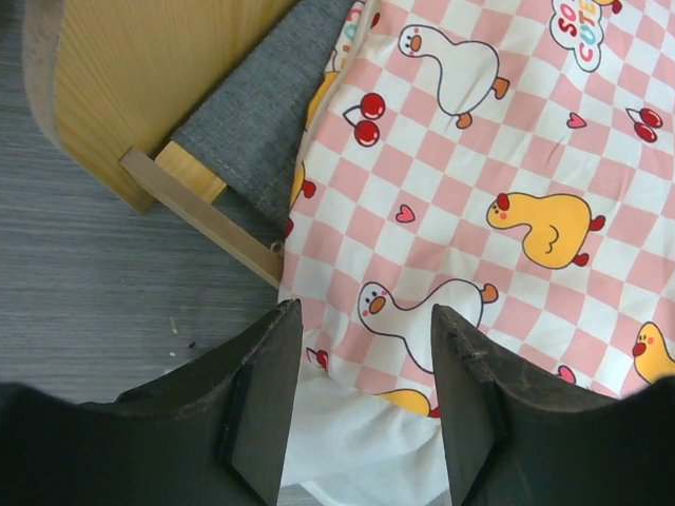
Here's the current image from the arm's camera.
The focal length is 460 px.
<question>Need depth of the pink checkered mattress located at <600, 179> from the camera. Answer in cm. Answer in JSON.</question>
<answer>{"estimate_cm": 20.1}</answer>
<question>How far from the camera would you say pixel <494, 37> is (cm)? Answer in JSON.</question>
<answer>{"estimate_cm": 20.7}</answer>
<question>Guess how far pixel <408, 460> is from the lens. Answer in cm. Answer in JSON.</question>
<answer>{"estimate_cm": 19.9}</answer>
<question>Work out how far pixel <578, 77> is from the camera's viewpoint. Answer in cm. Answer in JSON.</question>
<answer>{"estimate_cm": 21.4}</answer>
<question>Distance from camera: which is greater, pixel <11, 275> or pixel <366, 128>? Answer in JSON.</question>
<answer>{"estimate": "pixel <11, 275>"}</answer>
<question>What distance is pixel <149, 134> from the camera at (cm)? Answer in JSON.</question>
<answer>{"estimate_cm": 20.6}</answer>
